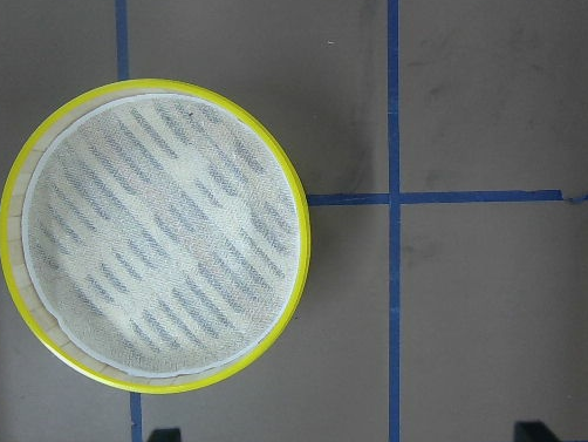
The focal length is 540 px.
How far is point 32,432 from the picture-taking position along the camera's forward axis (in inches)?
20.30

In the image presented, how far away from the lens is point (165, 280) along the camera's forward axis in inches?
17.14

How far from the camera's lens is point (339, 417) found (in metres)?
0.508

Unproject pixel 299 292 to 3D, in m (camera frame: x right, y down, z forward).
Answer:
(0.004, 0.051, 0.388)

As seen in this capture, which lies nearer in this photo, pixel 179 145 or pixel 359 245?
pixel 179 145

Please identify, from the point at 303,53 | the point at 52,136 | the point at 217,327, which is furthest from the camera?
the point at 303,53

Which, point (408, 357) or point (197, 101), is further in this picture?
point (408, 357)

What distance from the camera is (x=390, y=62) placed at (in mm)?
488

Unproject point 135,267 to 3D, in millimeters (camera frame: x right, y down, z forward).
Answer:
(-127, 38, 437)

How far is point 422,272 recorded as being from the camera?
19.65 inches

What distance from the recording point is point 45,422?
0.515 metres

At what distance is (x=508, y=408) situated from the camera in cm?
50.4

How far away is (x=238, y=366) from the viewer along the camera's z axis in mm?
401

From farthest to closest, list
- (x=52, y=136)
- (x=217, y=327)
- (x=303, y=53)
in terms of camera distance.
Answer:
(x=303, y=53) → (x=217, y=327) → (x=52, y=136)

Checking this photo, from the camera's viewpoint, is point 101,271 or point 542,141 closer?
point 101,271

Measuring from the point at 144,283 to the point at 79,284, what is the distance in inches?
1.97

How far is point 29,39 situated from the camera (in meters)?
0.495

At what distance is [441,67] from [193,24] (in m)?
0.223

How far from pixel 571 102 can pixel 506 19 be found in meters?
0.094

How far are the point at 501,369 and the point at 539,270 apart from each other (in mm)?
99

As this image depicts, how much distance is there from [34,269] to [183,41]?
0.231 meters

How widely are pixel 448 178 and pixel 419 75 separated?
96mm

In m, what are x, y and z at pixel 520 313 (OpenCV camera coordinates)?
(0.210, 0.086, 0.499)
